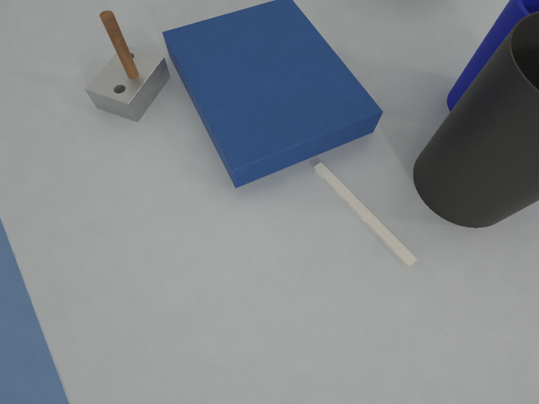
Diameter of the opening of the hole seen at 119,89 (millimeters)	10 mm
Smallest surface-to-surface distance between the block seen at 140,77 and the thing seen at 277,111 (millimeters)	8 mm
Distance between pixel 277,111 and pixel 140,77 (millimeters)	127 mm
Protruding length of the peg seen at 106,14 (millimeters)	56 mm
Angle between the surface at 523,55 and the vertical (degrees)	0 deg
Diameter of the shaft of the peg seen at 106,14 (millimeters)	10 mm
